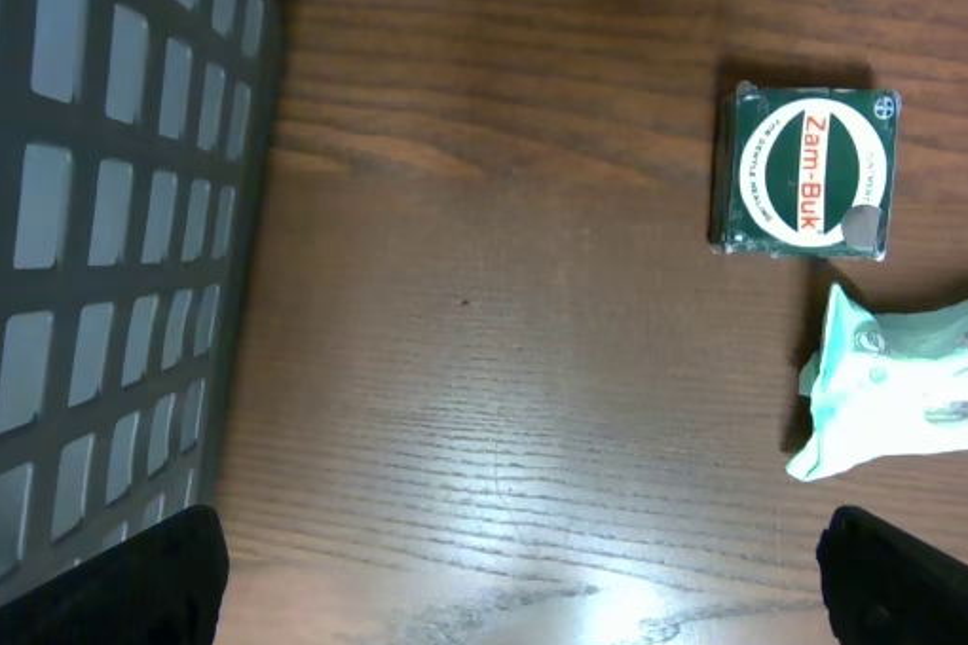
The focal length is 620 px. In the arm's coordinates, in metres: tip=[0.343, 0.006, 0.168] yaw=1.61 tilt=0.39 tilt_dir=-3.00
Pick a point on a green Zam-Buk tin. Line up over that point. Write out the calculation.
Green Zam-Buk tin: at (805, 141)
Spot straight below the gripper: (533, 374)
Offset right in the image ≈ 0.103 m
Offset up in the image ≈ 0.095 m
Image right, in the arm's axes = (cos(yaw), sin(yaw)) = (cos(1.61), sin(1.61)) = (-0.039, 0.999)
Image up, in the arm's axes = (-sin(yaw), cos(yaw)) = (-0.999, -0.039)
Move = offset right × image right + offset up × image up = 0.103 × (-0.039, 0.999) + 0.095 × (-0.999, -0.039) = (-0.099, 0.099) m
New position = tip + move = (0.343, 0.006) + (-0.099, 0.099) = (0.244, 0.105) m
Distance to move = √((-0.099)² + 0.099²) = 0.140 m
Already lined up (within 0.02 m)? 0.140 ≥ 0.02, so no
